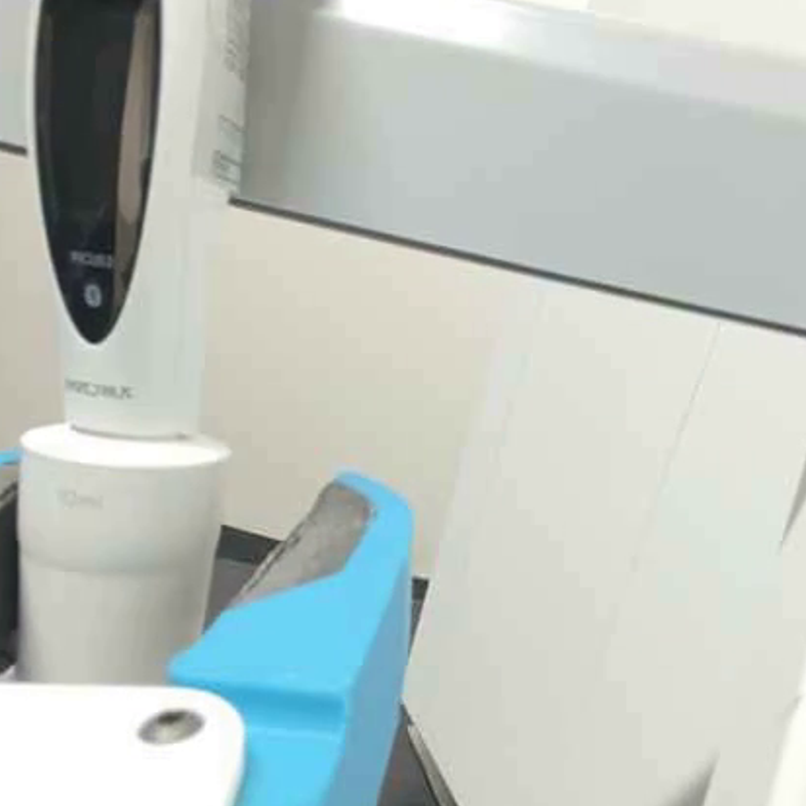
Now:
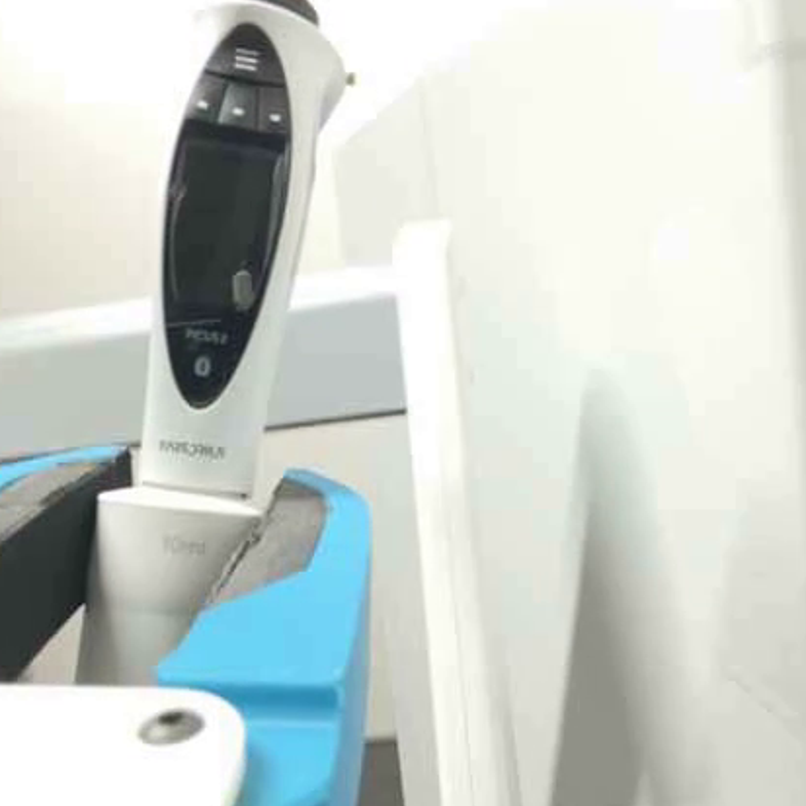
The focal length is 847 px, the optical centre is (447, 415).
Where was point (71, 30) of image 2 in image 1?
out of view
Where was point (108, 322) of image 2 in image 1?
[418, 13]
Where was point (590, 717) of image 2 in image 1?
hidden
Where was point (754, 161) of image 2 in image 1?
out of view
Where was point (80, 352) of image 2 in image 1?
[356, 49]
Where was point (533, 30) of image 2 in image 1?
out of view
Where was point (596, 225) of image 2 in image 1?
out of view
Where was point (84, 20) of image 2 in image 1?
out of view
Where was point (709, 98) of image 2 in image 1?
out of view
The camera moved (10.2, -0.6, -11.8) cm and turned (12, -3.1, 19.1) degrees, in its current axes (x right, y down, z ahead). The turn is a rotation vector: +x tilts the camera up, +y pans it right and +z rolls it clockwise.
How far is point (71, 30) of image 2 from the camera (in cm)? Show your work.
In image 1: out of view, so can't triangulate
Depth by eye ≈ 104.8 cm
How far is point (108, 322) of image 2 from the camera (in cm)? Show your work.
In image 1: (418, 13)
Lens distortion: small
With the camera's turn undone = (418, 13) rotated by (-12, 3.1, -19.1) degrees = (371, 233)
Disparity in x = 371 − 108 = 263 px
Pixels from centre = 371 − 447 = -76 px
Depth = (focal length × move right − pixels from centre × move ahead) ÷ disparity = (847 × 10.2 − (-76) × (-11.8)) ÷ 263 = (8639.4 − 896.8) ÷ 263 = 7742.6 ÷ 263 = 29.4 cm
